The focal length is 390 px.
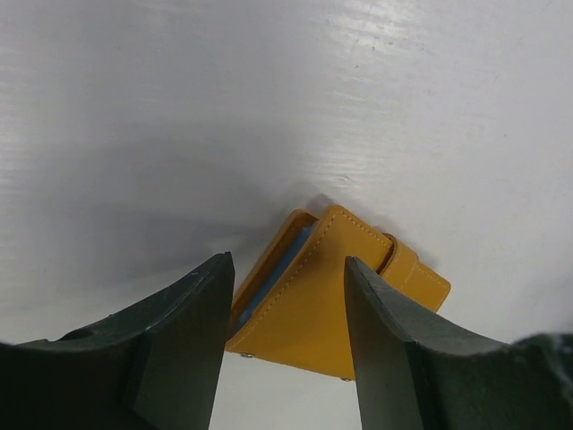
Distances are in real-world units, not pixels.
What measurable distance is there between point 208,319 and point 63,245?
0.058 meters

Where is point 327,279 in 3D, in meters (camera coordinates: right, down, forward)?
(0.017, 0.028, 0.165)

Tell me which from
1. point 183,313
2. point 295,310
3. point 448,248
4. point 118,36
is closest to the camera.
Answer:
point 183,313

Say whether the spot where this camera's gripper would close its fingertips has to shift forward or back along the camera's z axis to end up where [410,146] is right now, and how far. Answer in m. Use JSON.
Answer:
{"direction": "forward", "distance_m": 0.023}

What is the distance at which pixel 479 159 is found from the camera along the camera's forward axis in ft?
0.640

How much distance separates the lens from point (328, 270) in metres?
0.163

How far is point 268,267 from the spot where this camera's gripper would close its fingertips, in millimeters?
16

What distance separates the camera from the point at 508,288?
26.8 cm

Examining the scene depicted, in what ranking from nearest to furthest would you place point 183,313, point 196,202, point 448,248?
point 183,313 < point 196,202 < point 448,248

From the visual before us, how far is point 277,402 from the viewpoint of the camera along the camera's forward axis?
21.5 centimetres

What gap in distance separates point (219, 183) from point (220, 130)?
19mm

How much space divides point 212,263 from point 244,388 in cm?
9.9

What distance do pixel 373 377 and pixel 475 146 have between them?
0.147 m

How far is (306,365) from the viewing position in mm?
183

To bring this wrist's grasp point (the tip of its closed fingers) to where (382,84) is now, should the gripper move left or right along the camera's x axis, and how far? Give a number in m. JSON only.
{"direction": "right", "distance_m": 0.037}

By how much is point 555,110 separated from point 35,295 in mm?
254

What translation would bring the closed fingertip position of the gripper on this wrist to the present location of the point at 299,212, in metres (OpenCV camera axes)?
(0.004, -0.019, 0.011)

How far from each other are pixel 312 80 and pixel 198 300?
0.285ft

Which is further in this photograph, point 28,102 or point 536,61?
point 536,61

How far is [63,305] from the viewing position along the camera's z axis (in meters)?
0.139

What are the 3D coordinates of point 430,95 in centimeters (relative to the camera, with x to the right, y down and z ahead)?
(6.2, -5.1, 16.4)

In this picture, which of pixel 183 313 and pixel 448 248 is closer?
pixel 183 313

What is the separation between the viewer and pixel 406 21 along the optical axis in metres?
0.144

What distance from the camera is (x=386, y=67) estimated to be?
0.150m

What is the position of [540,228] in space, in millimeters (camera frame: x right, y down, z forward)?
(169, 9, 251)

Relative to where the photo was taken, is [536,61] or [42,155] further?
[536,61]

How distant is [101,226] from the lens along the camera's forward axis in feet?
0.434
